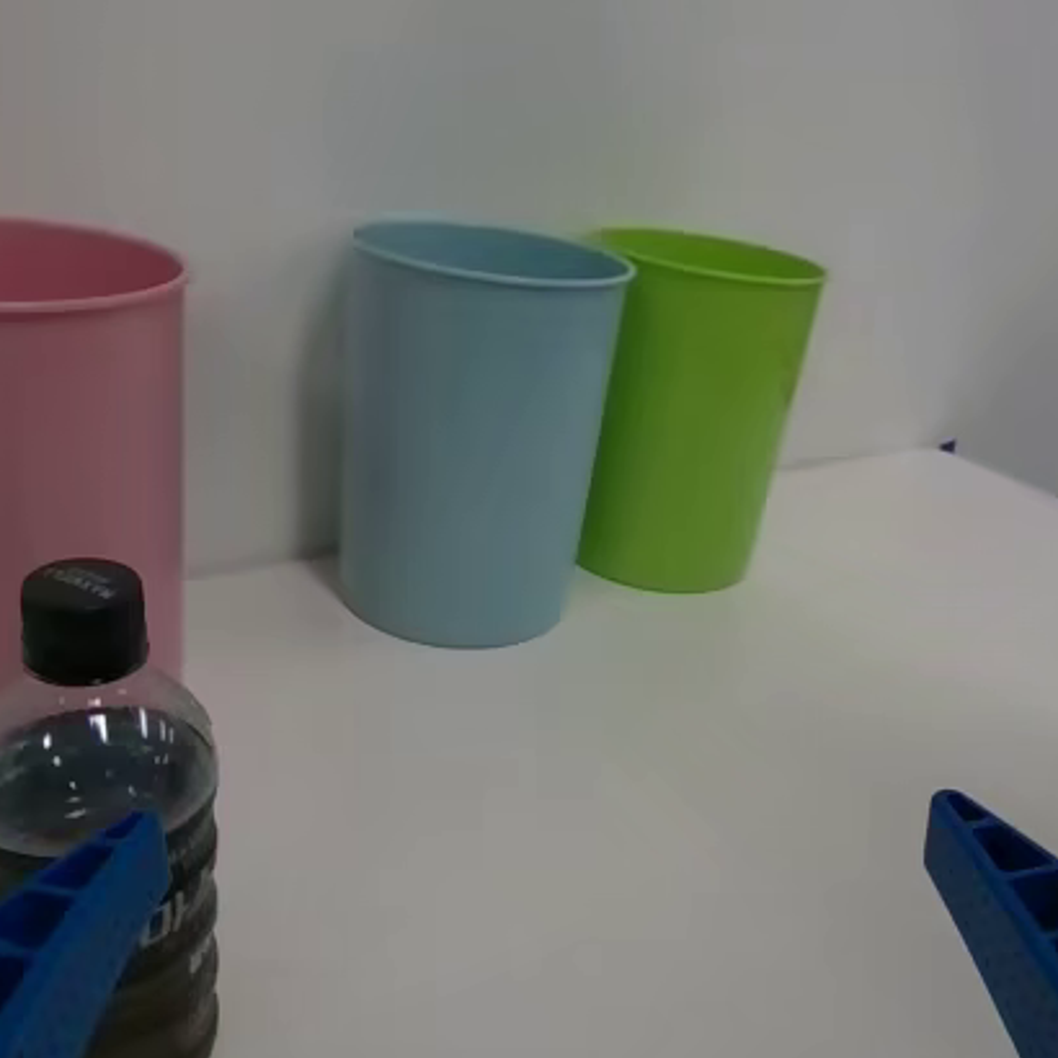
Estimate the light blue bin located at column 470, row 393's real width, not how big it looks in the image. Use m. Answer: 0.145 m
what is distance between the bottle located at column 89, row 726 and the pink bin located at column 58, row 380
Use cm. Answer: Looks like 15.9 cm.
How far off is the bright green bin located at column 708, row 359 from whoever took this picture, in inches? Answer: Looks like 24.6 in.
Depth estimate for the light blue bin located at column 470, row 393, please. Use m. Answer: 0.531 m or so.
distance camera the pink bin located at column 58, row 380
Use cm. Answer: It's about 36.6 cm away.
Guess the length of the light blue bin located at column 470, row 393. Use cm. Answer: Roughly 26.2 cm.
